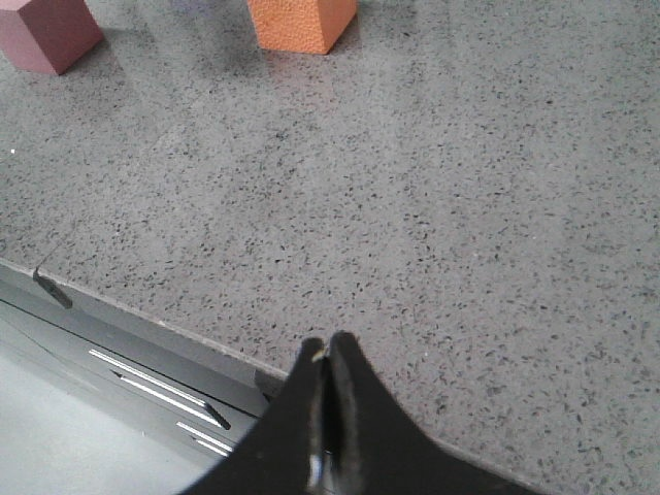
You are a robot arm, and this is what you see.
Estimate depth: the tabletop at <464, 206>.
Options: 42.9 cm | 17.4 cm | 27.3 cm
27.3 cm
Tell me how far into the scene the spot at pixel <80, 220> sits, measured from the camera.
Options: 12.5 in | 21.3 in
12.5 in
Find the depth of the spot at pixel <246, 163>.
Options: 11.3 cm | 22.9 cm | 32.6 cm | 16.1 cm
32.6 cm
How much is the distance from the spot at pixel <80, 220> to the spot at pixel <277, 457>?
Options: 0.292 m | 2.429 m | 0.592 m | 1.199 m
0.292 m
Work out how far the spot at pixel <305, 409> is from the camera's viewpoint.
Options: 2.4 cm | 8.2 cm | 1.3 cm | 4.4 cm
8.2 cm
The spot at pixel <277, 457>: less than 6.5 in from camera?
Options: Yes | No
Yes
